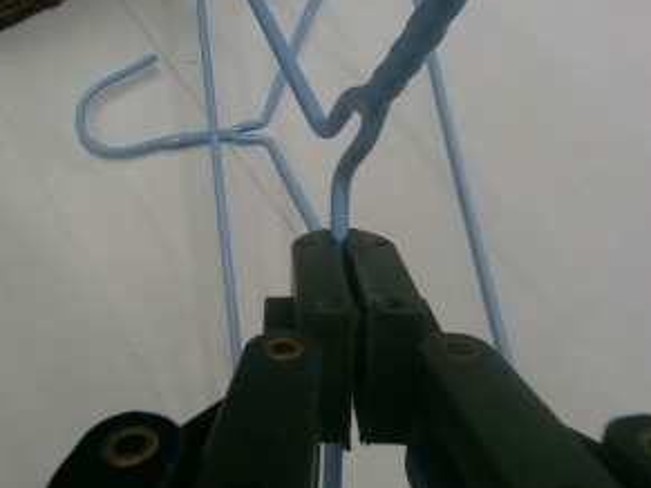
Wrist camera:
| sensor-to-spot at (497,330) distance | 22.1cm |
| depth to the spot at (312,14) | 28.8cm |
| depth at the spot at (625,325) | 22.6cm |
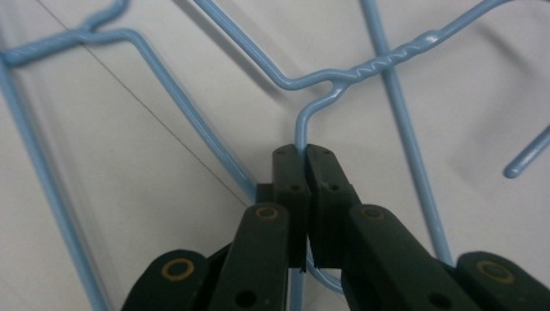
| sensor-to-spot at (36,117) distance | 11.5cm |
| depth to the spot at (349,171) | 11.5cm |
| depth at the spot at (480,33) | 11.4cm |
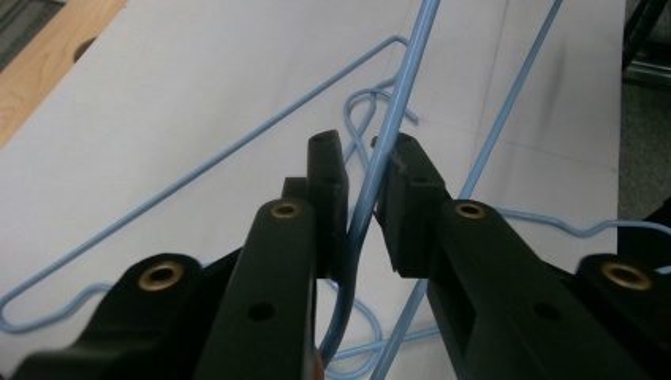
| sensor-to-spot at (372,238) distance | 25.3cm |
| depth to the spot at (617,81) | 29.6cm |
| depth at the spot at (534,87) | 29.8cm |
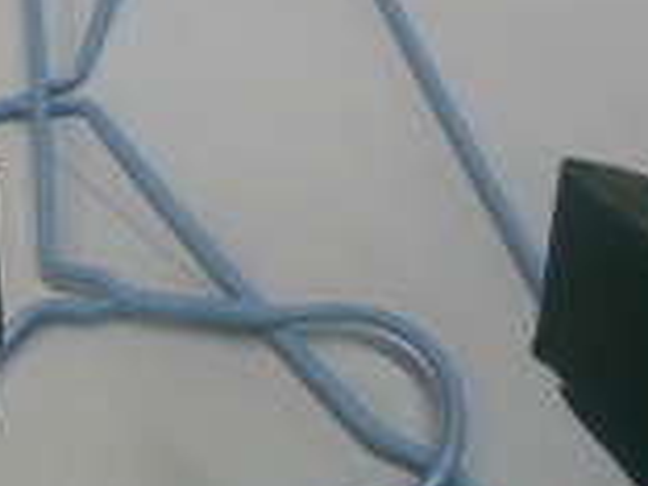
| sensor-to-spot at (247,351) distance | 20.7cm |
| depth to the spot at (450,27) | 27.1cm |
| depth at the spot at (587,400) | 10.0cm |
